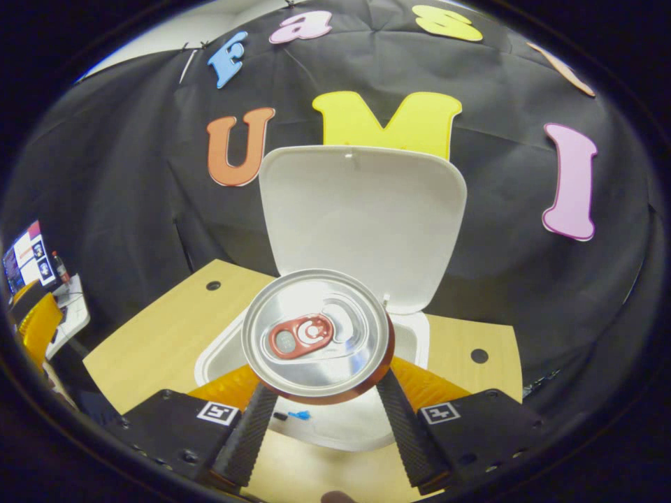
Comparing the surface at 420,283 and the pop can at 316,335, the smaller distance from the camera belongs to the pop can at 316,335.
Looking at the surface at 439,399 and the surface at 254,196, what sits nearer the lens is the surface at 439,399.
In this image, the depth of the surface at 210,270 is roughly 0.752 m.
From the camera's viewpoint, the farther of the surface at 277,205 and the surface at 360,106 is the surface at 360,106.
